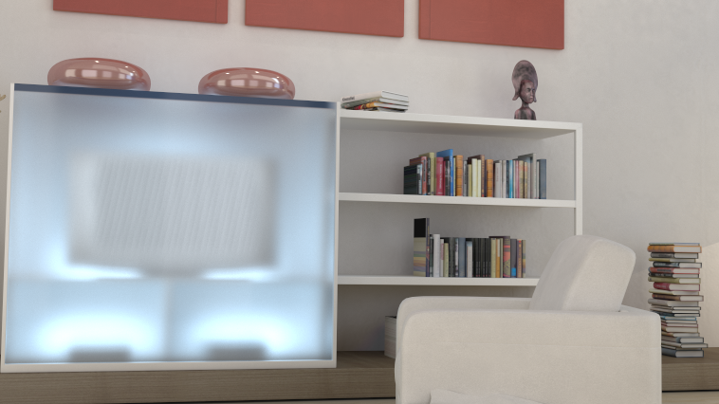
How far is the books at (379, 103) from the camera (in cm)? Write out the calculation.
Opposite edges: (342, 102), (408, 104)
Physical span ≈ 39.2 cm
Apparent span = √((408 − 342)² + (104 − 102)²) = 66 px
Focal length ≈ 840 px
Distance = focal length × physical span / apparent span = 840 × 39.2 / 66 = 498.9 cm
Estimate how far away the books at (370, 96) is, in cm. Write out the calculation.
Opposite edges: (342, 97), (407, 97)
Physical span ≈ 38.6 cm
Apparent span = 407 − 342 = 65 px
Distance = focal length × physical span / apparent span = 840 × 38.6 / 65 = 498.8 cm
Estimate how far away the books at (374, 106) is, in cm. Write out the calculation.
Opposite edges: (342, 105), (407, 108)
Physical span ≈ 38.6 cm
Apparent span = √((407 − 342)² + (108 − 105)²) = 65 px
Distance = focal length × physical span / apparent span = 840 × 38.6 / 65 = 498.8 cm
